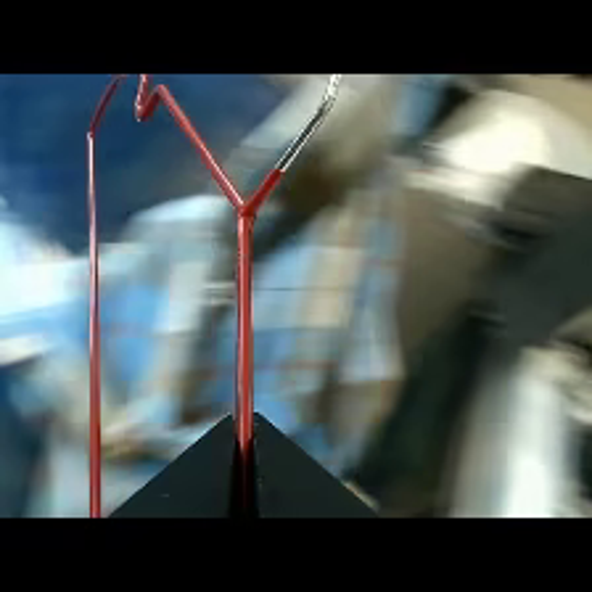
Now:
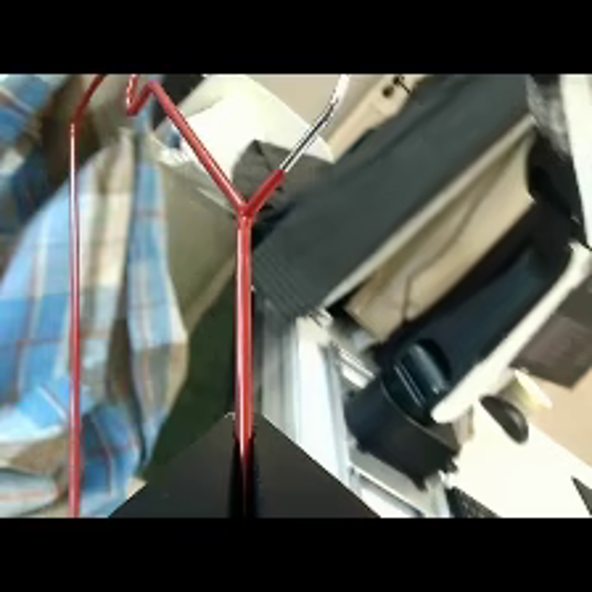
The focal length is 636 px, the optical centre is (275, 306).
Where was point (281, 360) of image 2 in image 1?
[512, 392]
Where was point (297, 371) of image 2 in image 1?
[529, 405]
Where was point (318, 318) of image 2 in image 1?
[563, 354]
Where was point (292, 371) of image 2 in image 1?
[523, 404]
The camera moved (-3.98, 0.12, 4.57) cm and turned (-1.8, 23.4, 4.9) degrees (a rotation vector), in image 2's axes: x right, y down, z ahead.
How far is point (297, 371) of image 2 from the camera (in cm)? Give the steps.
In image 1: (529, 405)
Lens distortion: small
Without the rotation = (529, 405) rotated by (1.8, -23.4, -4.9) degrees = (263, 368)
Disparity in x = 263 - 297 = -34 px
Pixels from centre = 263 - 275 = -12 px
Depth = (focal length × move right - pixels from centre × move ahead) / disparity = (636 × (-3.98) - (-12) × 4.57) / (-34) = (-2531.28 - (-54.84)) / (-34) = -2476.44 / (-34) = 72.8 cm
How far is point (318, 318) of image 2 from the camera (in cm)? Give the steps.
In image 1: (563, 354)
Lens distortion: small
Without the rotation = (563, 354) rotated by (1.8, -23.4, -4.9) degrees = (288, 318)
Disparity in x = 288 - 318 = -30 px
Pixels from centre = 288 - 275 = 13 px
Depth = (focal length × move right - pixels from centre × move ahead) / disparity = (636 × (-3.98) - 13 × 4.57) / (-30) = (-2531.28 - 59.41) / (-30) = -2590.69 / (-30) = 86.4 cm
